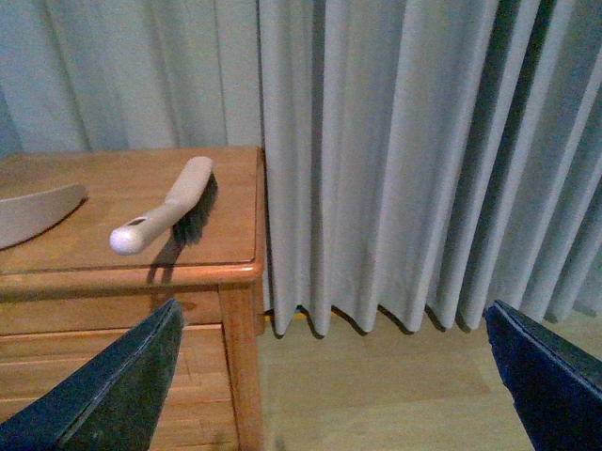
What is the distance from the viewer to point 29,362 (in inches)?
17.40

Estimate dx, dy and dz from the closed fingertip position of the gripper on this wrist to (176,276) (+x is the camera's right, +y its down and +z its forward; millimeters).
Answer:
(-137, 26, 287)

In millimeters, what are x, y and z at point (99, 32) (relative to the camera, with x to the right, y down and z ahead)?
(-358, -351, 657)

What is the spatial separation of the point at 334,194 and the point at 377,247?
18.5 centimetres

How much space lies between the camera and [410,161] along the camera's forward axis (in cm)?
81.1

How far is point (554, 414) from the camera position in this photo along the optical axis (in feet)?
0.255

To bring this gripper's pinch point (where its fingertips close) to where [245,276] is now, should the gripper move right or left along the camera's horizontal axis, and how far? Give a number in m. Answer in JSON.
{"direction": "left", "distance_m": 0.066}

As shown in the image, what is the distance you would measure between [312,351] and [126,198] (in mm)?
660

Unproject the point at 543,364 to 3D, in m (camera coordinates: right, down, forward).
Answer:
(0.052, 0.029, 0.080)

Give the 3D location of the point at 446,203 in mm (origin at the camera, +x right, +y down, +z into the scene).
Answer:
(321, -59, 827)

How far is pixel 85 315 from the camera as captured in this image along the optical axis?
0.414m

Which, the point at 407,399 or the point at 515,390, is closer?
the point at 515,390

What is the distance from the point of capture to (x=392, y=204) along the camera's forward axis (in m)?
0.849

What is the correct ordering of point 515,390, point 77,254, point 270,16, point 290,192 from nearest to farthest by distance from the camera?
point 515,390 → point 77,254 → point 270,16 → point 290,192

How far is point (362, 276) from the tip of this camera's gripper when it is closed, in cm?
89.1

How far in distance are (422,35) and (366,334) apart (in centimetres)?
75.4

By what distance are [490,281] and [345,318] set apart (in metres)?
0.413

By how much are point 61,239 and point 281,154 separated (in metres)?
0.425

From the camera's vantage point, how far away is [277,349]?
1005 mm

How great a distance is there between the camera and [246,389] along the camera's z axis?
50.4cm

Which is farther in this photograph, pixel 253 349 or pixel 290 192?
pixel 290 192

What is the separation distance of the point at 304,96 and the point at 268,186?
19.0 centimetres

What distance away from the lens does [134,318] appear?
42.5 cm

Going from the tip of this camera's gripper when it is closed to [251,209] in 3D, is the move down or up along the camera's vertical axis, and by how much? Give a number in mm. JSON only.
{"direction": "up", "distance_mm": 50}

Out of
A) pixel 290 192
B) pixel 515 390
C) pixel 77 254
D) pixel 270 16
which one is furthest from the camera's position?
pixel 290 192

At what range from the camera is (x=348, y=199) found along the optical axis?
2.848 feet

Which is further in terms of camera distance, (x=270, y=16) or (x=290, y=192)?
(x=290, y=192)
